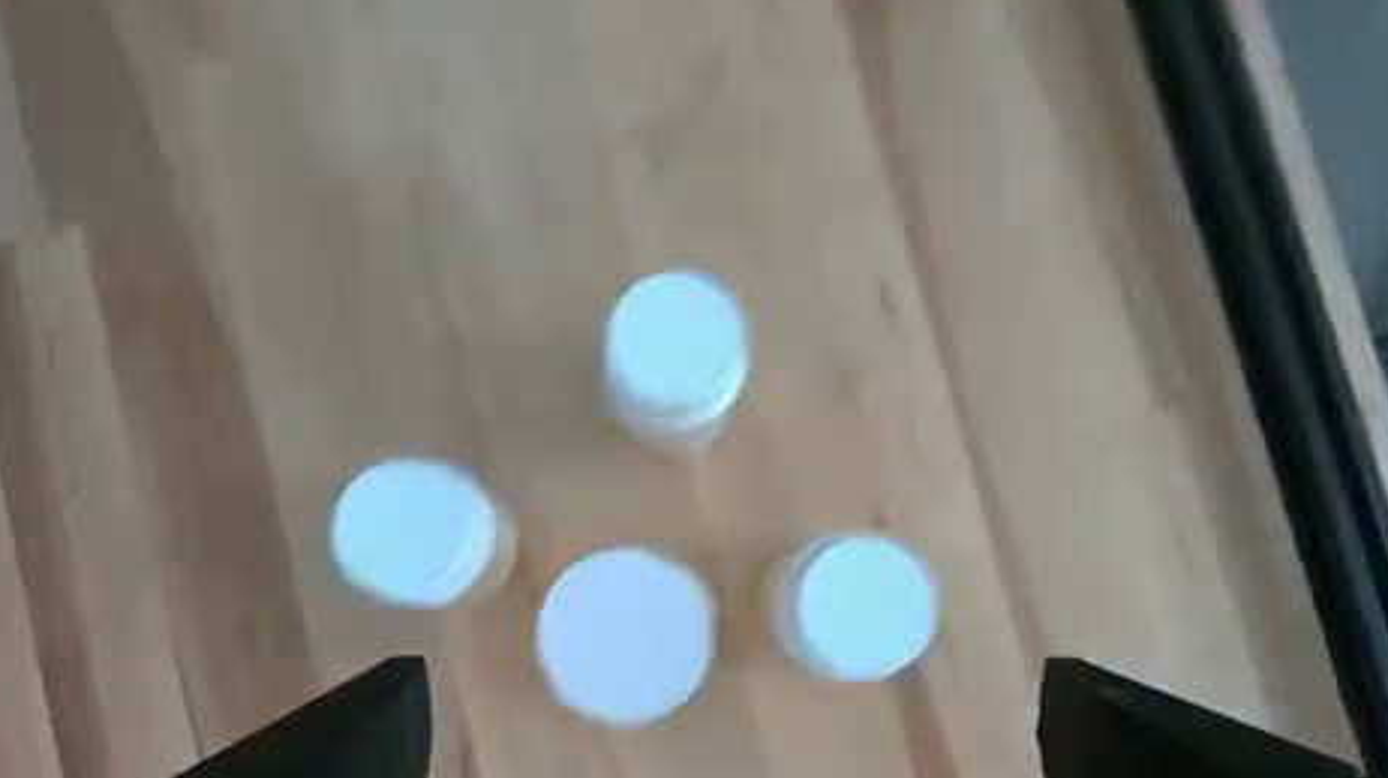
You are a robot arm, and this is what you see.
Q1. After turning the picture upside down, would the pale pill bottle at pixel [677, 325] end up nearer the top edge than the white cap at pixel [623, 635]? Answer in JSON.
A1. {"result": "no"}

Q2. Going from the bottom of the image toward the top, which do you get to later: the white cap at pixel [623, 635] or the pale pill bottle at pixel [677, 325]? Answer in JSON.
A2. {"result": "the pale pill bottle"}

